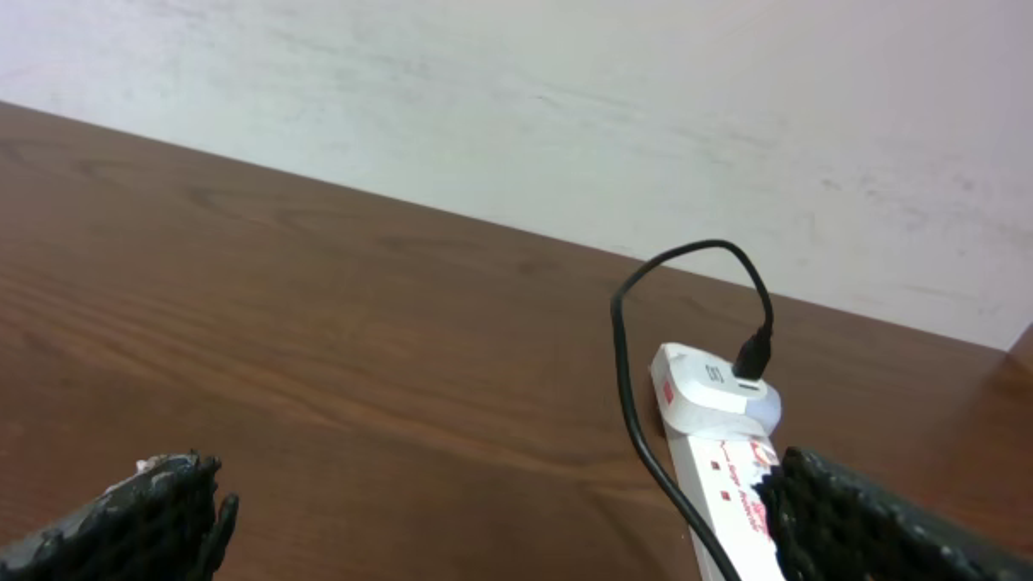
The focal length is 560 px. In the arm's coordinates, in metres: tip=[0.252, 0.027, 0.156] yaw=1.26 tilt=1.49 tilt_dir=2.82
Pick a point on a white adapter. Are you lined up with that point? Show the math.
White adapter: at (720, 408)
Spot straight below the gripper: below the image
Offset right in the image ≈ 0.161 m
Offset up in the image ≈ 0.190 m
Image right, in the arm's axes = (cos(yaw), sin(yaw)) = (cos(1.26), sin(1.26)) = (0.306, 0.952)
Image up, in the arm's axes = (-sin(yaw), cos(yaw)) = (-0.952, 0.306)
Move = offset right * image right + offset up * image up = 0.161 * (0.306, 0.952) + 0.190 * (-0.952, 0.306) = (-0.132, 0.211) m
New position = tip + move = (0.252, 0.027) + (-0.132, 0.211) = (0.120, 0.238) m
Distance to move = sqrt((-0.132)^2 + 0.211^2) = 0.249 m
Lined up (within 0.02 m)? 0.249 >= 0.02, so no
